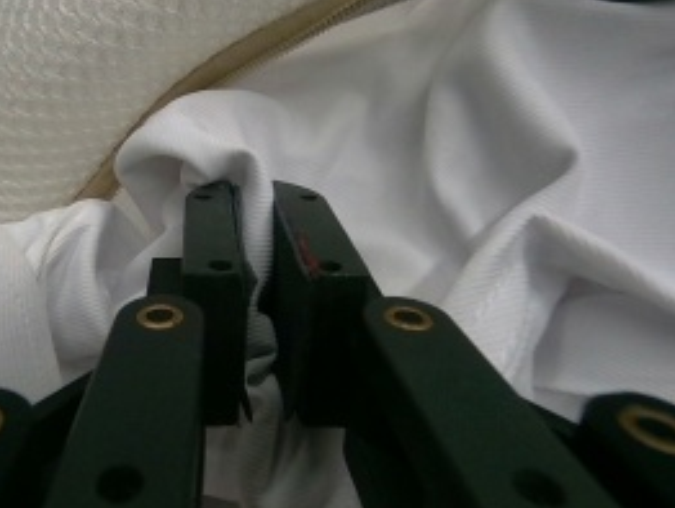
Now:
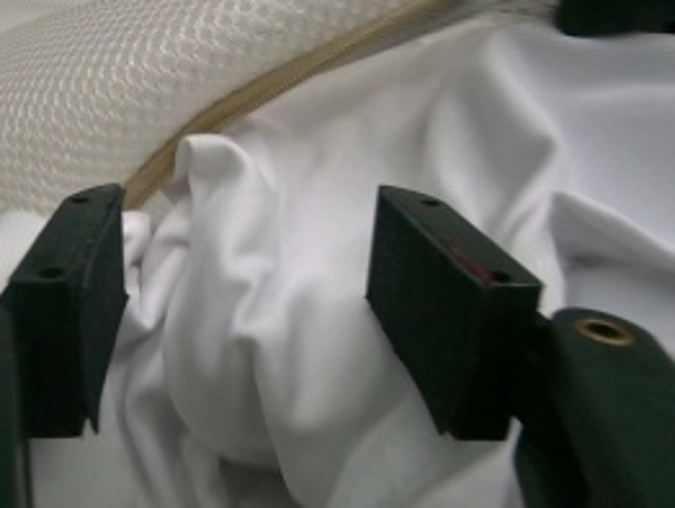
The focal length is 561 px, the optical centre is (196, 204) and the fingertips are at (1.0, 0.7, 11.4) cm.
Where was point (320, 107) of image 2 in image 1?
[306, 80]
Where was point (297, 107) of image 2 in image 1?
[281, 78]
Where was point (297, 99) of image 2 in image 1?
[282, 68]
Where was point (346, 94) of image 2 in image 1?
[333, 65]
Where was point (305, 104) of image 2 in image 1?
[290, 76]
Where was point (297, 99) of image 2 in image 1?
[282, 68]
